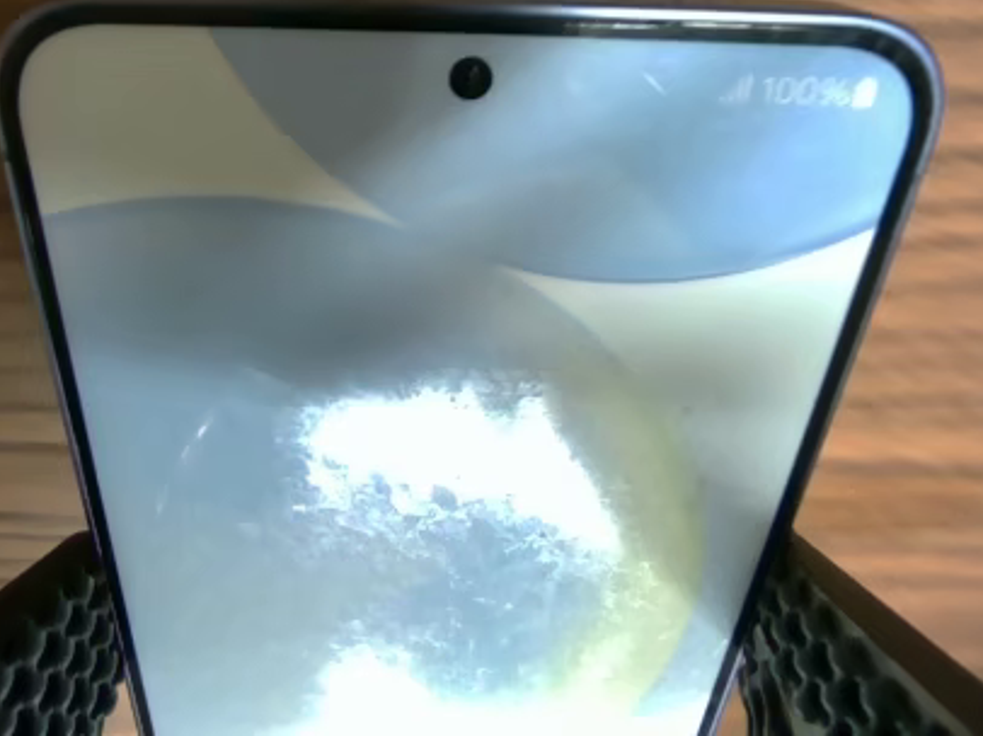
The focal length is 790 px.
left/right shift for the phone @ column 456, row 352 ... right: 0.005 m
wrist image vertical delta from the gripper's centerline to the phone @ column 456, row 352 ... up: 0.037 m
